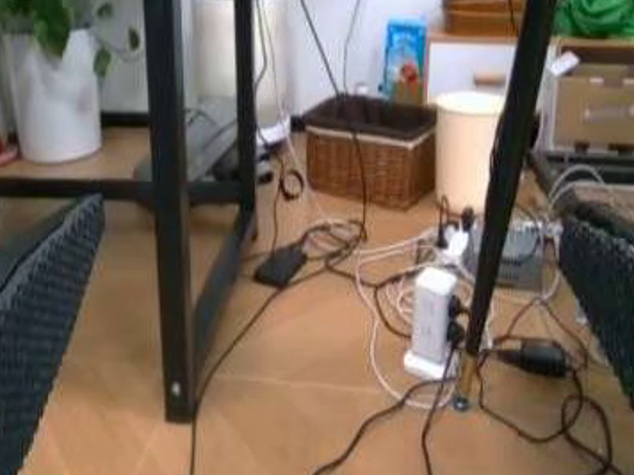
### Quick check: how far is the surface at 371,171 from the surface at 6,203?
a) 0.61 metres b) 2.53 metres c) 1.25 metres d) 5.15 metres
c) 1.25 metres

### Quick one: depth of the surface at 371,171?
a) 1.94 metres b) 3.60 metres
a) 1.94 metres

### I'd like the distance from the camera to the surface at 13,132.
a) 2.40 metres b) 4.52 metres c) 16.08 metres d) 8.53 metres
a) 2.40 metres

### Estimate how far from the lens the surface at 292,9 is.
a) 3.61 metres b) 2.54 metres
b) 2.54 metres

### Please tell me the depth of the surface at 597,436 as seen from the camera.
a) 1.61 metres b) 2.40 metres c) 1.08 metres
c) 1.08 metres

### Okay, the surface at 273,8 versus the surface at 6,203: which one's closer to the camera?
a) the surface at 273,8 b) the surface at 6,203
b) the surface at 6,203

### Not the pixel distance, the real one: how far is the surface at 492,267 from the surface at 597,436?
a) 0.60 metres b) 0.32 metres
b) 0.32 metres

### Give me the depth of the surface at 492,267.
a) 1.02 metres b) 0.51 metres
a) 1.02 metres

